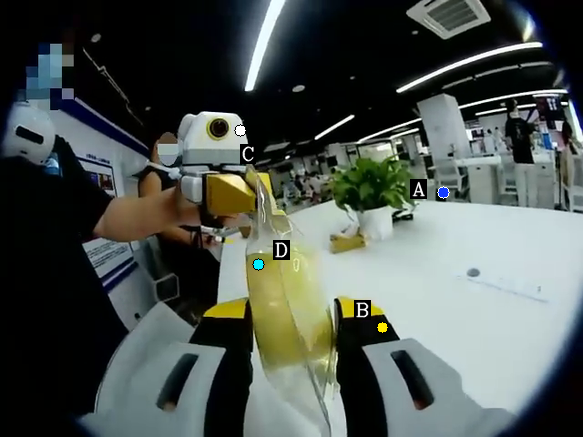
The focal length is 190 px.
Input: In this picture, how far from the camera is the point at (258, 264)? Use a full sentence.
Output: The point at (258, 264) has a depth from the camera of 9.3 centimetres.
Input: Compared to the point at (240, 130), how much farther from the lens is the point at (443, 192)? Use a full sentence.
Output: The difference in camera distance, the point at (443, 192) minus the point at (240, 130), is 232.8 centimetres.
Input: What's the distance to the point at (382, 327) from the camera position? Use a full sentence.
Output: Looking through the camera, the point at (382, 327) is about 6.8 centimetres away.
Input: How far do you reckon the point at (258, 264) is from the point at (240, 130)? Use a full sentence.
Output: The estimated distance from the point at (240, 130) to the point at (258, 264) is 16.9 centimetres.
